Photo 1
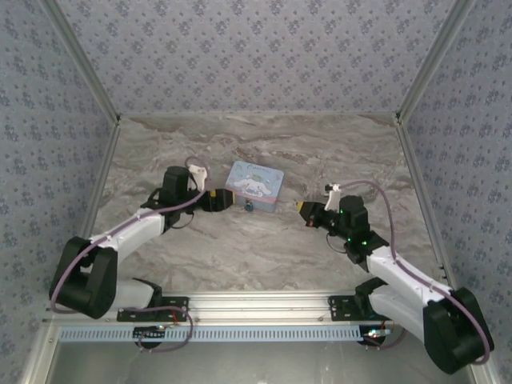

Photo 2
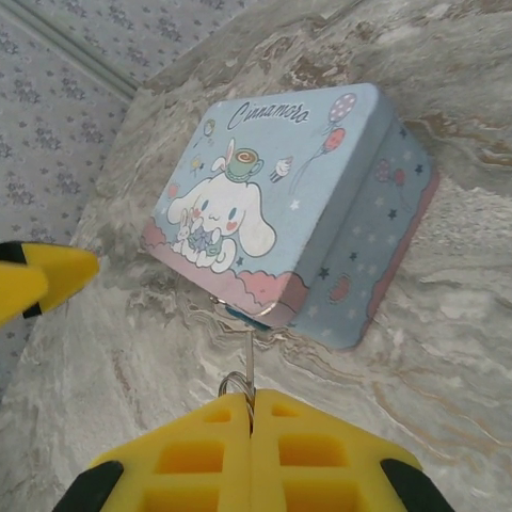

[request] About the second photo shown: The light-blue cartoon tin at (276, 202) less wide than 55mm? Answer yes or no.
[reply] No
